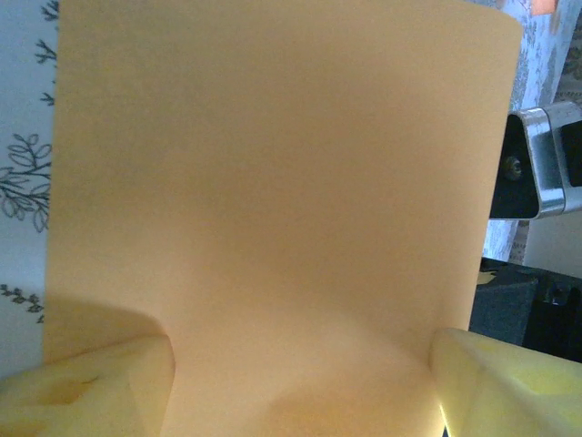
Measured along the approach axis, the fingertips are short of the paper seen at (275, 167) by 1.7 cm.
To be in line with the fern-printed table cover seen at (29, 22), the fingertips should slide 4.7 cm to the left.
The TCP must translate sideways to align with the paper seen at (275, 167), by 0.6 cm to the left.
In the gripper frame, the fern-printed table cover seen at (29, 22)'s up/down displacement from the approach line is 7.6 cm up.
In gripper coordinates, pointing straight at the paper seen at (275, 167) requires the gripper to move up.
